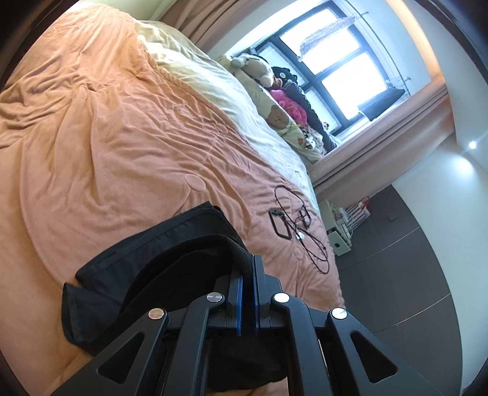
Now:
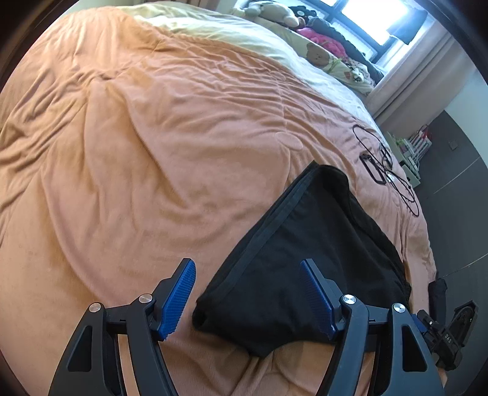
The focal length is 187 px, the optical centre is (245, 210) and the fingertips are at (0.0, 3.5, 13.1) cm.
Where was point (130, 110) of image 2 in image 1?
[93, 124]
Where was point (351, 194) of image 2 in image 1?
[235, 235]
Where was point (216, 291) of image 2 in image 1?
[93, 266]
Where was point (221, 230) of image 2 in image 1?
[116, 227]
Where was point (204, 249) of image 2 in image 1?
[100, 234]
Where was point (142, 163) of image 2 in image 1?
[85, 166]
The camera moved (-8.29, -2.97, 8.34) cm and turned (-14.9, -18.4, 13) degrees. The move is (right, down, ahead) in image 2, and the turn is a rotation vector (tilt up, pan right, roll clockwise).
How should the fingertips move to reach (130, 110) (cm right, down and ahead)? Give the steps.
Same point in image 1: (93, 124)
Lens distortion: too large to triangulate
Estimated depth ≈ 20.3 cm
Right of the camera ≈ -16.5 cm
Down from the camera ≈ -14.5 cm
From the fingertips = (right, down, depth) − fingertips = (-16.5, -14.5, 20.3) − (0.0, 3.5, 13.1) = (-16.5, -18.0, 7.2) cm
Between the fingers? no
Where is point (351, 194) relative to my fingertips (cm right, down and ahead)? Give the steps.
Same point in image 1: (235, 235)
Lens distortion: too large to triangulate
Estimated depth ≈ 29.3 cm
Right of the camera ≈ 18.7 cm
Down from the camera ≈ -2.8 cm
From the fingertips = (right, down, depth) − fingertips = (18.7, -2.8, 29.3) − (0.0, 3.5, 13.1) = (18.7, -6.3, 16.2) cm
Between the fingers? no
